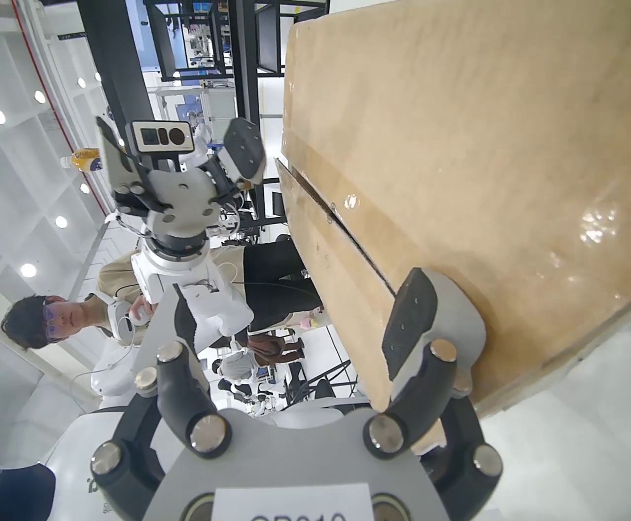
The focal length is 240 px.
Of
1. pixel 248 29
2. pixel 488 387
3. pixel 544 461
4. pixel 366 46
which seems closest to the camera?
pixel 488 387

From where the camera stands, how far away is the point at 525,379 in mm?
67

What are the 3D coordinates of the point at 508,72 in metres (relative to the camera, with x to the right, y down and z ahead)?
(0.059, -0.055, 0.064)

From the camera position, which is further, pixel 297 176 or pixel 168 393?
pixel 297 176

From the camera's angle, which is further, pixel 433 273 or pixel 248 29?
pixel 248 29

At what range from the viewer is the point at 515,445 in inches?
9.07

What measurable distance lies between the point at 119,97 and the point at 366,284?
725 millimetres

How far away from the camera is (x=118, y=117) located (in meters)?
0.54

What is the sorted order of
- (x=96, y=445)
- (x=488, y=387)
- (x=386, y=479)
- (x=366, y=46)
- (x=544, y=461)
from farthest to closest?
(x=96, y=445)
(x=544, y=461)
(x=366, y=46)
(x=488, y=387)
(x=386, y=479)

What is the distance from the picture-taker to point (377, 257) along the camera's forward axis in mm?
132

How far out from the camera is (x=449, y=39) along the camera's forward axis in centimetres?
7.8

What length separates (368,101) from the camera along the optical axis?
0.12 m

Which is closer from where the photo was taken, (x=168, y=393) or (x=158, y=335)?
(x=168, y=393)

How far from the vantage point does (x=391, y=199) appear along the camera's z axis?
113mm

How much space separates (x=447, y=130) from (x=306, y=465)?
103 millimetres

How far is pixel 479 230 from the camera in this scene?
0.07 metres

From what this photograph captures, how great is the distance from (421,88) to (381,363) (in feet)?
0.52

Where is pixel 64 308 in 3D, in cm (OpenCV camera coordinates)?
(-87.8, 17.9, 80.7)

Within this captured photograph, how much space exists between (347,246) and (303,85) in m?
0.15

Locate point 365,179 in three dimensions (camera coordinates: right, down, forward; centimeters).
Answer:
(3.0, -4.2, 13.1)

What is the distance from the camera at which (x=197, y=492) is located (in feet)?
0.15

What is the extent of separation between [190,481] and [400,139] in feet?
0.42

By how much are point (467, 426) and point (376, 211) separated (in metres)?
0.09
